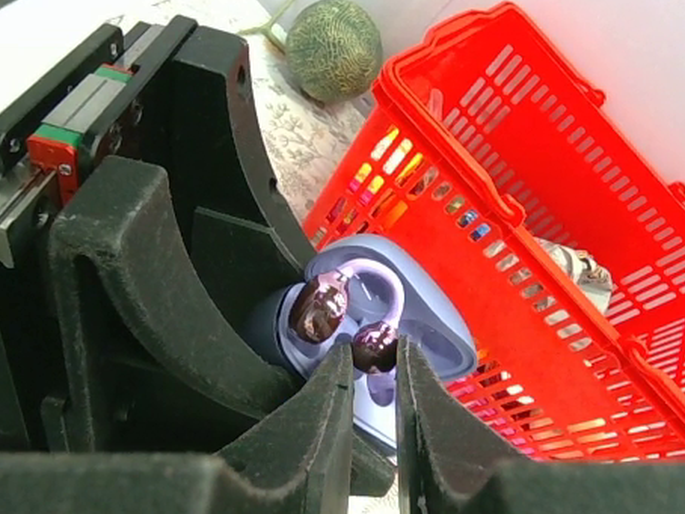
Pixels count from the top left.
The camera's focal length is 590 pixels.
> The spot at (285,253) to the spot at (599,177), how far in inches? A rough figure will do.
25 inches.
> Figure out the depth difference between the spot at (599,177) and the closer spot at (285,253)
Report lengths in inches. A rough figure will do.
21 inches.
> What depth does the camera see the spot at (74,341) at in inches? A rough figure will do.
4 inches.
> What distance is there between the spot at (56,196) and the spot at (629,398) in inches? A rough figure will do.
19 inches.
